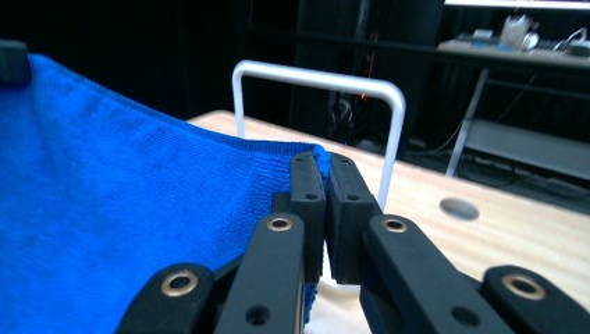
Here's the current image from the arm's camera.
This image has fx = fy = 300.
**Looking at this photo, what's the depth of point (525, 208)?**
16.5 inches from the camera.

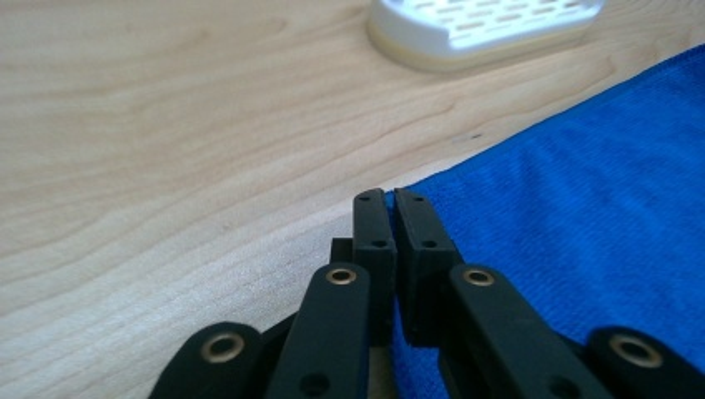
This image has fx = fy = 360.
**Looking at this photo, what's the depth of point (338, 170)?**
5.8 inches from the camera.

